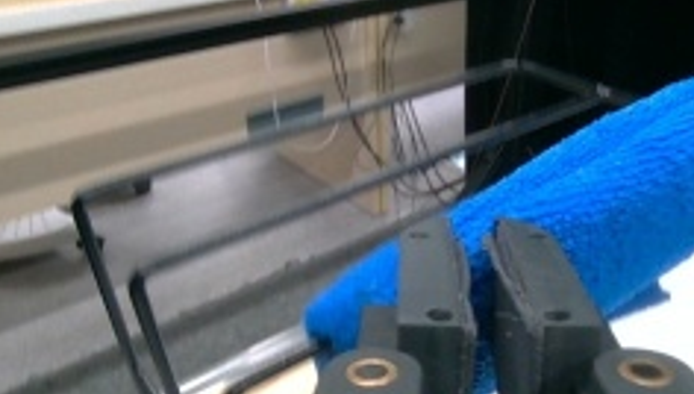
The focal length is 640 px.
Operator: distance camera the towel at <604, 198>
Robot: 0.141 meters
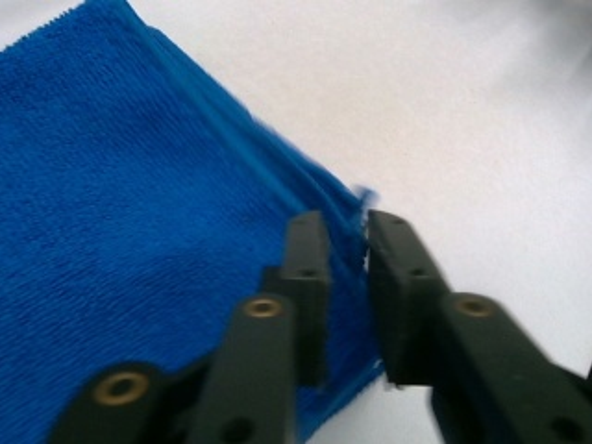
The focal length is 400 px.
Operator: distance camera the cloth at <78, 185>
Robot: 0.108 meters
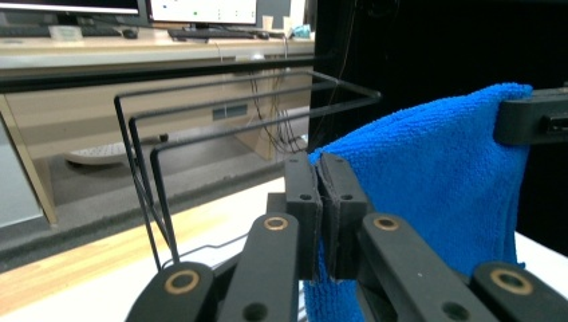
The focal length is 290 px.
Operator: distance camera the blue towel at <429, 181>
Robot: 0.156 meters
